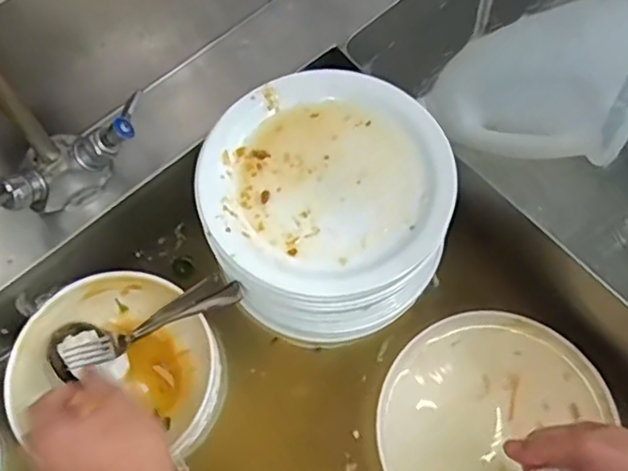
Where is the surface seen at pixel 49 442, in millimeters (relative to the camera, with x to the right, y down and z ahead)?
(-184, 144, 444)

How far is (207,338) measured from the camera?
23.24 inches

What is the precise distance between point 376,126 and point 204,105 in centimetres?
18.8

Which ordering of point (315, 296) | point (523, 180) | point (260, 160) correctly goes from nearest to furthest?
point (315, 296) → point (260, 160) → point (523, 180)

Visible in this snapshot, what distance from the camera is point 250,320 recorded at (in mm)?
667

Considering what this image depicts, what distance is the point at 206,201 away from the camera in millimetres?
573

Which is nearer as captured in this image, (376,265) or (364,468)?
(376,265)

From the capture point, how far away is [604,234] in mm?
637

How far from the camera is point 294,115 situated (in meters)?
0.614

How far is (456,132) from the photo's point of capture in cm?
68.2

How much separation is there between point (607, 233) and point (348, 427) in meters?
0.326

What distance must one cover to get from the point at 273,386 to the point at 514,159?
348 mm

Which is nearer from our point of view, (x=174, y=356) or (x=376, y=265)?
(x=376, y=265)

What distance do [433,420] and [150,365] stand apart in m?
0.290

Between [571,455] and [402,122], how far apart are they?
321 millimetres

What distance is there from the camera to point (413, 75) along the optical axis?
0.778 metres

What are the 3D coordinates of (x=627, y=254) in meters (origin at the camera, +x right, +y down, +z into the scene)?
(0.312, 0.018, 0.626)

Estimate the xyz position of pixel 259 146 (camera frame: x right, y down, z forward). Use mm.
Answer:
(-52, -85, 602)

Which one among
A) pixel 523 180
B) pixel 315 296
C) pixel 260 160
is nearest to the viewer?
pixel 315 296

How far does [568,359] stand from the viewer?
0.627m

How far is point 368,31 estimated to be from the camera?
0.758 m

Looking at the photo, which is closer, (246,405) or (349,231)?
(349,231)

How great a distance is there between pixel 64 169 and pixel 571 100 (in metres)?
0.486
